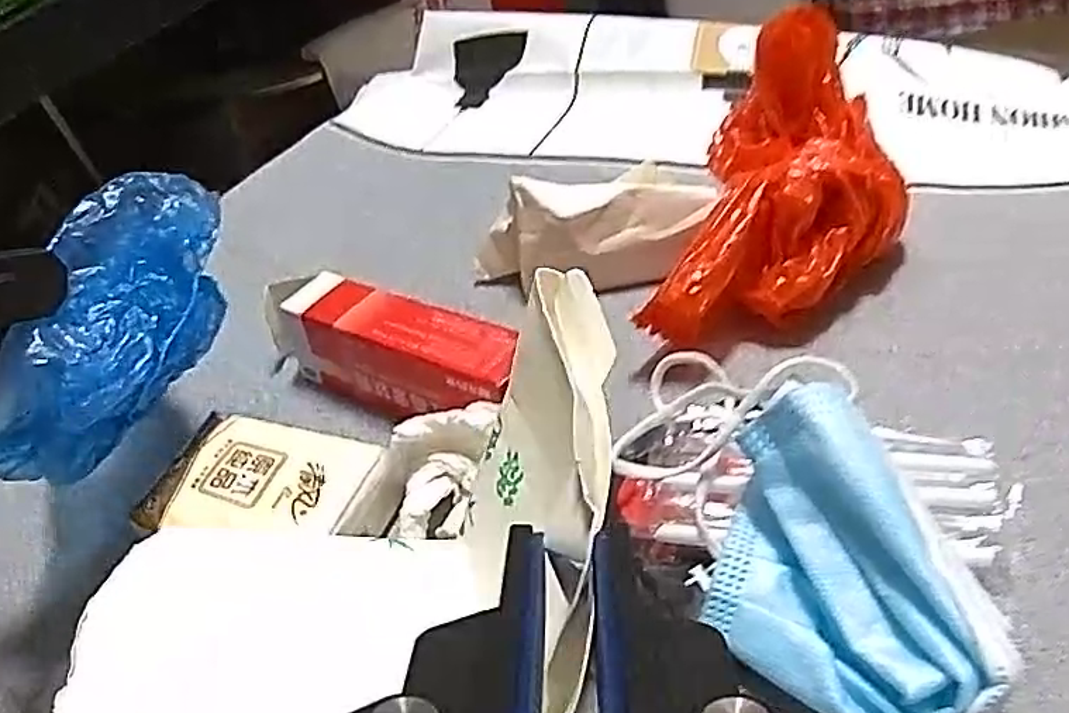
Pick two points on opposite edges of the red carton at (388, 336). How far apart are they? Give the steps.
True size ≈ 4.1 cm
Endpoints: (367, 404), (402, 294)
Apparent size = sqrt((402 - 367)^2 + (404 - 294)^2) = 115 px
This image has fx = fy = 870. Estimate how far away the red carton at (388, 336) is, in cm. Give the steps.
Depth = focal length * true size / apparent size = 870 * 4.1 / 115 = 31.0 cm
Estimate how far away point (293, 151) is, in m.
0.460
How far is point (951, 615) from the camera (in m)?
0.172
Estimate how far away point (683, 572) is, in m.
0.225
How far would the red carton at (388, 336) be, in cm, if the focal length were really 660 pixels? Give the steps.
Depth = focal length * true size / apparent size = 660 * 4.1 / 115 = 23.5 cm
